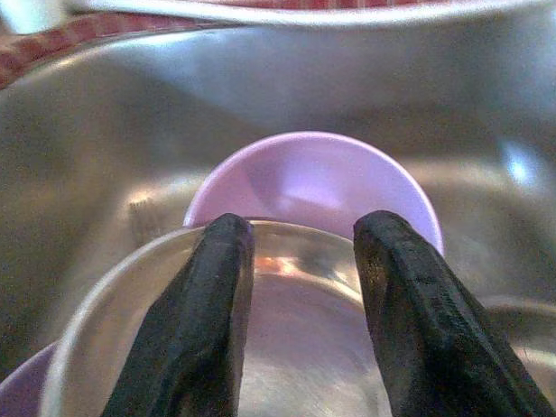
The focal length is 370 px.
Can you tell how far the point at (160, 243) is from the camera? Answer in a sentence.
Seen from the camera, the point at (160, 243) lies at a depth of 6.9 in.
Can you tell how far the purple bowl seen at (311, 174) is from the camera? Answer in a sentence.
Seen from the camera, the purple bowl seen at (311, 174) lies at a depth of 8.9 in.
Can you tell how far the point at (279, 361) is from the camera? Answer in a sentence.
Seen from the camera, the point at (279, 361) lies at a depth of 6.0 in.
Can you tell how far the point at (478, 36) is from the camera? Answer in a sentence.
Seen from the camera, the point at (478, 36) lies at a depth of 9.1 in.
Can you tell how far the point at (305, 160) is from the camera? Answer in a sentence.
Seen from the camera, the point at (305, 160) lies at a depth of 8.5 in.
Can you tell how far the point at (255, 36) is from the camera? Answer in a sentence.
Seen from the camera, the point at (255, 36) lies at a depth of 9.6 in.
